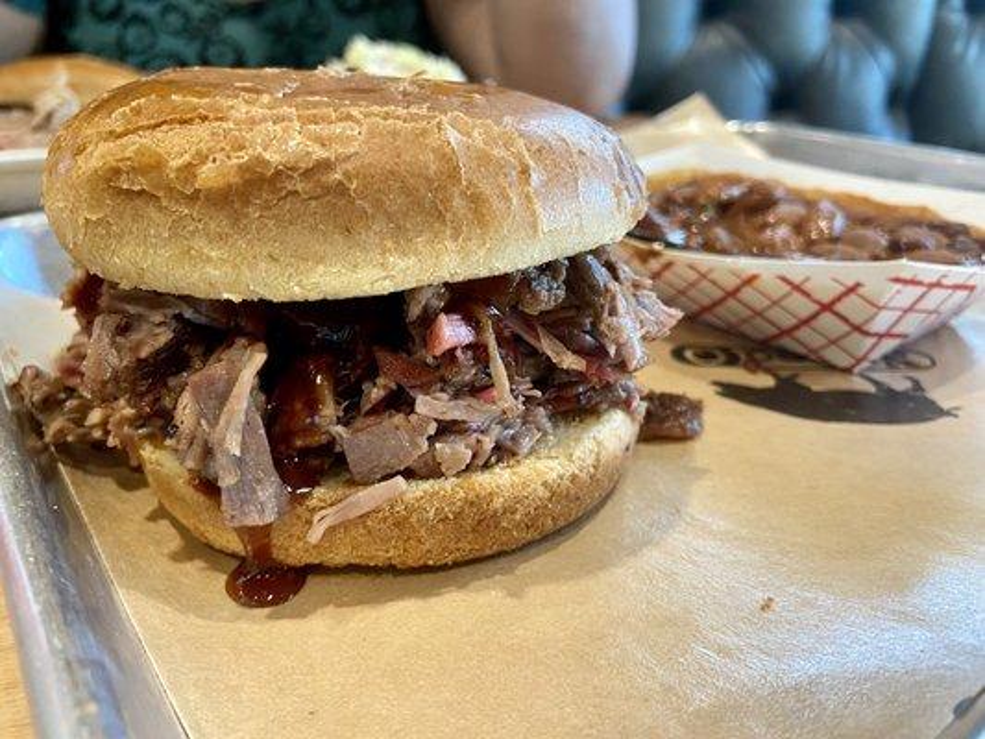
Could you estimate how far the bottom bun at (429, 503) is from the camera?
29.9 centimeters
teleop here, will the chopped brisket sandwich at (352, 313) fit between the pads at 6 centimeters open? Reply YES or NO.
NO
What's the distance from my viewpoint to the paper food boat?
38.7 centimeters
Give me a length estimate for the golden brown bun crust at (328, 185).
11.6 centimeters
